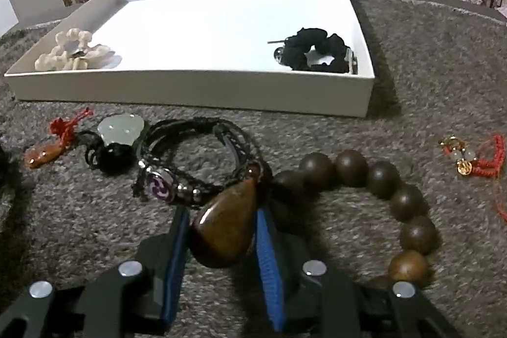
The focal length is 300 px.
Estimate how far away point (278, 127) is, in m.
0.196
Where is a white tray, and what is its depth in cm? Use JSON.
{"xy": [190, 89], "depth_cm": 20.8}
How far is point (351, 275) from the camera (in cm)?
12.0
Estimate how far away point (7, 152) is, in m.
0.213
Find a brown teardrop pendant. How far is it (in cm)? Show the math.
Location: (225, 228)
Endpoints: (215, 267), (229, 186)
Apparent size = √((229 - 215)² + (267 - 186)²) = 82 px
Physical size ≈ 3.3 cm
Depth = focal length × physical size / apparent size = 300 × 3.3 / 82 = 12.1 cm
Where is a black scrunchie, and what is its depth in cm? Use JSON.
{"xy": [313, 50], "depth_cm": 25.4}
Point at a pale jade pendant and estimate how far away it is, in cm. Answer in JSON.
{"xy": [122, 128], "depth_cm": 20.6}
